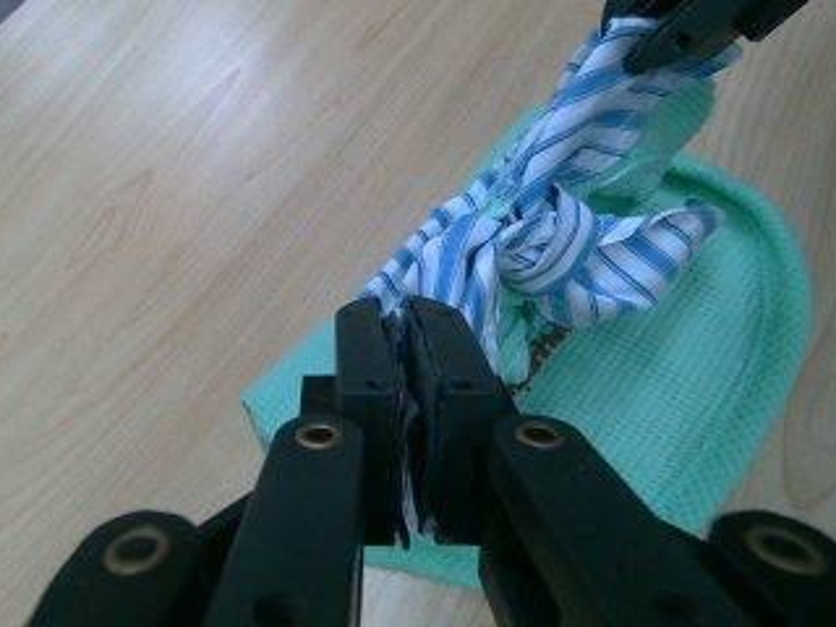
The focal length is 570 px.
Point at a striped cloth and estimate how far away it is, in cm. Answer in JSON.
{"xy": [513, 236], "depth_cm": 10.2}
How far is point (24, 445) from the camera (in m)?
0.219
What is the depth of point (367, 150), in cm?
25.0
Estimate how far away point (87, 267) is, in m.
0.253
